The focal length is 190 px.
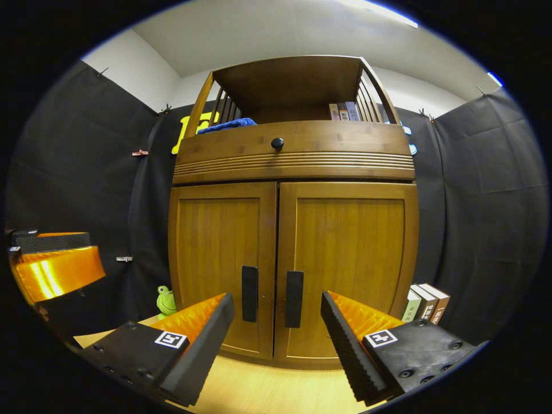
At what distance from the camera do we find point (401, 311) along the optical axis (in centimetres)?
25.9

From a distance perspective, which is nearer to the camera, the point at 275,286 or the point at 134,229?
the point at 275,286

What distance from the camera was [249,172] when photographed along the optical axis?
37.2cm

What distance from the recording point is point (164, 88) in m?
1.467

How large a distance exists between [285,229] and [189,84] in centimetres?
245.4

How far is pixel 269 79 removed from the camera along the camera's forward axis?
1.996ft

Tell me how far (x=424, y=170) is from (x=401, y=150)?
2.417ft

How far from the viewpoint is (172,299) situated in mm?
484

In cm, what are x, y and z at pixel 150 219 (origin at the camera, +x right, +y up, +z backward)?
(-72.4, -7.7, -88.9)

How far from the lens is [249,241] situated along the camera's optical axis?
0.361 m

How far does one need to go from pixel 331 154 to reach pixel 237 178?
7.88 inches

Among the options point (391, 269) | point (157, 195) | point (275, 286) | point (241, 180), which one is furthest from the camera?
point (157, 195)

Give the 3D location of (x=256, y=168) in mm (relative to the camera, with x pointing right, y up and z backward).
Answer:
(-40, 91, -372)

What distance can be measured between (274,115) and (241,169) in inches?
24.77

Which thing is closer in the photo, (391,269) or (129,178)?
(391,269)

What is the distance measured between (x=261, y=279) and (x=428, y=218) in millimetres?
932

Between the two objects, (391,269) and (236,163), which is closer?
(391,269)

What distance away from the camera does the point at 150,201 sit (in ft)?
2.928

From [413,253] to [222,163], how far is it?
18.01 inches

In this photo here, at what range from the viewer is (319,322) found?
0.305 m

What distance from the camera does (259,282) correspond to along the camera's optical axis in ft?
1.132

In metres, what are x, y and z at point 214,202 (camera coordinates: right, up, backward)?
(-0.133, 0.011, -0.385)

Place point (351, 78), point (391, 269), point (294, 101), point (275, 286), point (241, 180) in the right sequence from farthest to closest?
1. point (294, 101)
2. point (351, 78)
3. point (241, 180)
4. point (275, 286)
5. point (391, 269)
